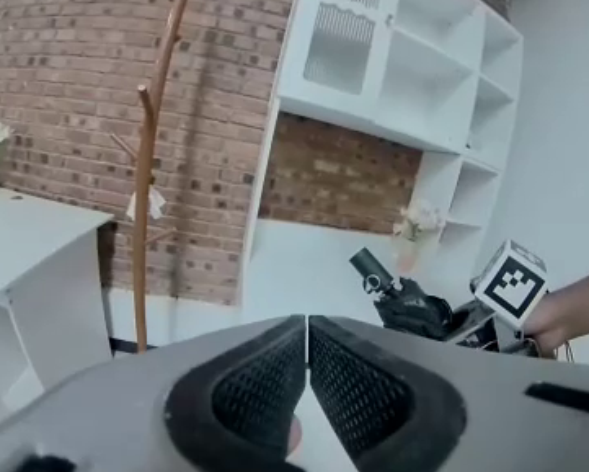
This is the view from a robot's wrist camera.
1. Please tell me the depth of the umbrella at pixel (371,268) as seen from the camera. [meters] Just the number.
0.35
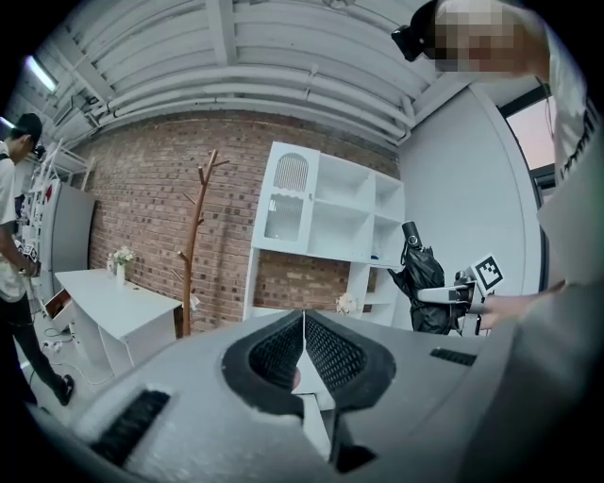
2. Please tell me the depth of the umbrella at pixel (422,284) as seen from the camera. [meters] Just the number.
0.24
